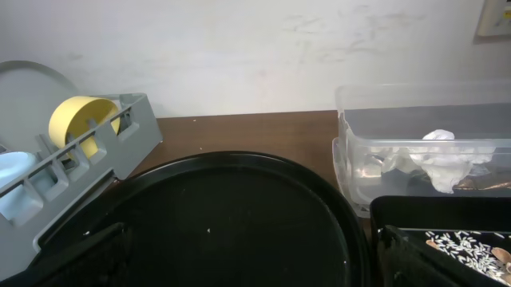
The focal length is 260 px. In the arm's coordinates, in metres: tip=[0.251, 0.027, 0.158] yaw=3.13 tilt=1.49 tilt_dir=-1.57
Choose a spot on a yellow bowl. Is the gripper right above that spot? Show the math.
Yellow bowl: at (82, 108)
Spot straight below the gripper: below the image
Gap right in the image ≈ -0.281 m
Gap up in the image ≈ 0.315 m
Image right, in the arm's axes = (cos(yaw), sin(yaw)) = (cos(3.13), sin(3.13)) = (-1.000, 0.012)
Image up, in the arm's axes = (-sin(yaw), cos(yaw)) = (-0.012, -1.000)
Move = gap right × image right + gap up × image up = -0.281 × (-1.000, 0.012) + 0.315 × (-0.012, -1.000) = (0.277, -0.318) m
New position = tip + move = (0.251, 0.027) + (0.277, -0.318) = (0.528, -0.291) m
Distance to move = √(0.277² + (-0.318)²) = 0.422 m
Lined up (within 0.02 m)? 0.422 ≥ 0.02, so no
